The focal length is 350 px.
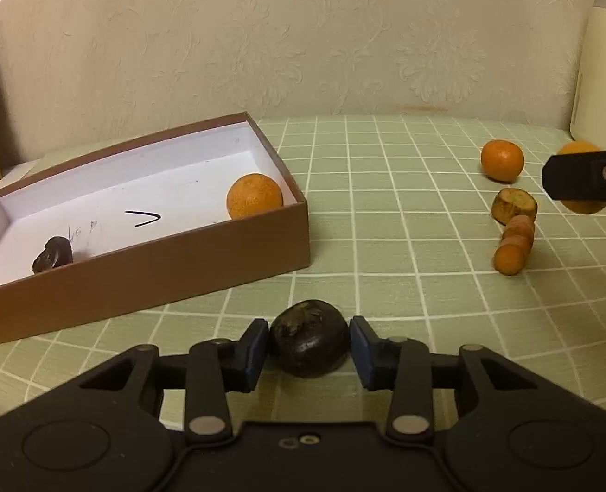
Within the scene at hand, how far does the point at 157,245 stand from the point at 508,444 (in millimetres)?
174

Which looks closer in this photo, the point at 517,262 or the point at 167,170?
the point at 517,262

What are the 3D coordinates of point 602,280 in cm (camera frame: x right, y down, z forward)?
(21.1, 2.5, 17.4)

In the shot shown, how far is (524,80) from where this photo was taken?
1.314 feet

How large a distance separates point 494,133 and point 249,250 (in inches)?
14.60

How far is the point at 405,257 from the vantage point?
216mm

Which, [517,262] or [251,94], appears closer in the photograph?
[517,262]

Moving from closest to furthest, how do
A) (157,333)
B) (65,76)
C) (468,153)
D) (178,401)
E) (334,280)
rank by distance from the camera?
(178,401)
(157,333)
(334,280)
(468,153)
(65,76)

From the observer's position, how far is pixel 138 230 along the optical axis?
26.3cm

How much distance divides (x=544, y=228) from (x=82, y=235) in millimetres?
393

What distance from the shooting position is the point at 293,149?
368 mm

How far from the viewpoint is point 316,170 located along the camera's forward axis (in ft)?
1.057

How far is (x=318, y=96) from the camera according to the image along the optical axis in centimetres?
45.9

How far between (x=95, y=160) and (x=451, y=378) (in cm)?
37.9

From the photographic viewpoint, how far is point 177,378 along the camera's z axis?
9.2cm

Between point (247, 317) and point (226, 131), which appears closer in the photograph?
point (247, 317)

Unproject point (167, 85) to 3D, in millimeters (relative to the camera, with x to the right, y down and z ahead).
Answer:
(-206, -242, 454)

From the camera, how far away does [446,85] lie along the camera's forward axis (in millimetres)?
428

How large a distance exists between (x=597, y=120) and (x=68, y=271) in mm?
580

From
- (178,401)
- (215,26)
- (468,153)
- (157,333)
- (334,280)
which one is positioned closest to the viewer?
(178,401)

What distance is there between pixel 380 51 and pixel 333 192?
0.872ft

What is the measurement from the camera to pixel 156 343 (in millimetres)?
174

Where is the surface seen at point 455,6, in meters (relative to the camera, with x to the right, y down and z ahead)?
(0.205, -0.328, 0.354)
